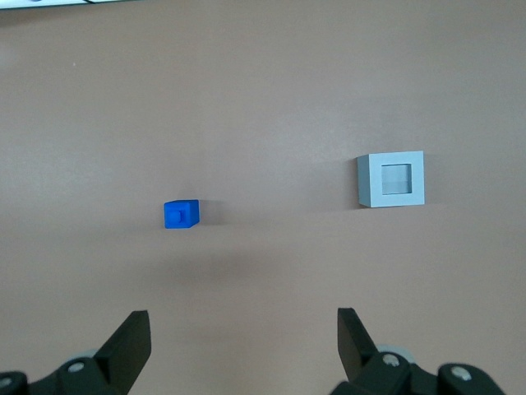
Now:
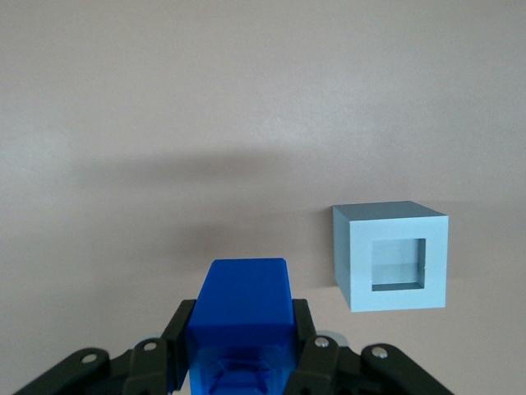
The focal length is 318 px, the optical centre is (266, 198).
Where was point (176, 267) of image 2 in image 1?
[260, 196]
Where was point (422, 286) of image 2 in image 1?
[411, 192]
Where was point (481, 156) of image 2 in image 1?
[445, 127]
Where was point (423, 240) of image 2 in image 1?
[410, 165]
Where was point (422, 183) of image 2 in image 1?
[411, 143]
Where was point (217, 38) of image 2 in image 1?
[289, 60]
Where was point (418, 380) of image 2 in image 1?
on the gripper
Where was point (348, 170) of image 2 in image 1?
[366, 135]
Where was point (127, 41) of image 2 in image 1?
[238, 62]
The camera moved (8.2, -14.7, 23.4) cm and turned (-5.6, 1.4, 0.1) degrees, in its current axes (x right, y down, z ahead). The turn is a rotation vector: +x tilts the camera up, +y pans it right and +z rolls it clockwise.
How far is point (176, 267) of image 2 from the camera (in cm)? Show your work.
Same point in image 1: (260, 196)
Lens distortion: small
With the camera's turn undone = (260, 196) rotated by (5.6, -1.4, -0.1) degrees = (252, 165)
Shift in y = 165 − 267 = -102 px
Pixels from centre = 165 − 198 = -33 px
Depth = (focal length × move down − pixels from centre × move ahead) / shift = (318 × (-14.7) − (-33) × 23.4) / (-102) = (-4674.6 − (-772.2)) / (-102) = -3902.4 / (-102) = 38.3 cm
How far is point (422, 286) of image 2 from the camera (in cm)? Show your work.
Same point in image 1: (411, 192)
Lens distortion: small
With the camera's turn undone = (411, 192) rotated by (5.6, -1.4, -0.1) degrees = (403, 161)
Shift in y = 161 − 286 = -125 px
Pixels from centre = 161 − 198 = -37 px
Depth = (focal length × move down − pixels from centre × move ahead) / shift = (318 × (-14.7) − (-37) × 23.4) / (-125) = (-4674.6 − (-865.8)) / (-125) = -3808.8 / (-125) = 30.5 cm
